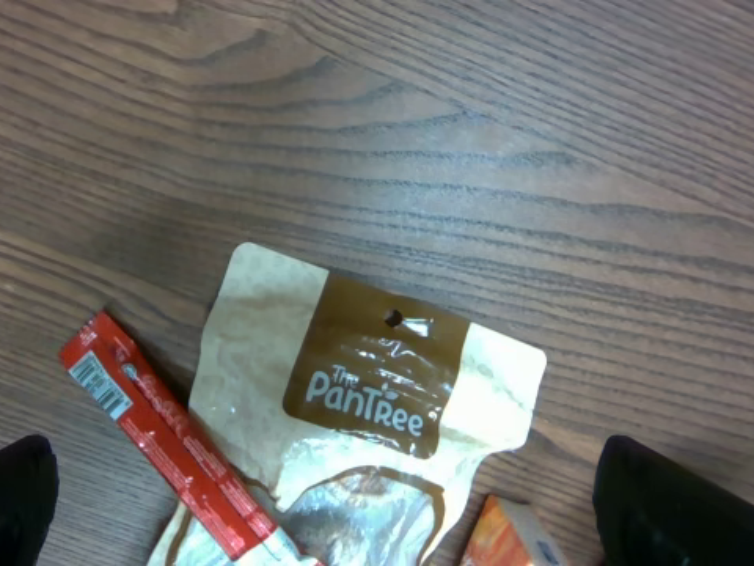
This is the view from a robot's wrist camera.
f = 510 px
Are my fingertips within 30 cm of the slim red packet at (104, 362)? Yep
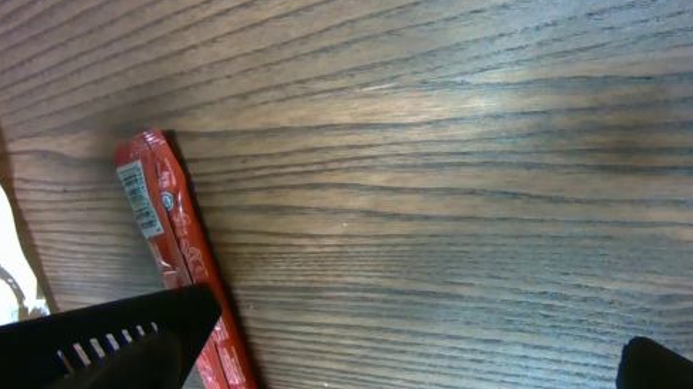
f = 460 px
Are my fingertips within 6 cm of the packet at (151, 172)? Nope
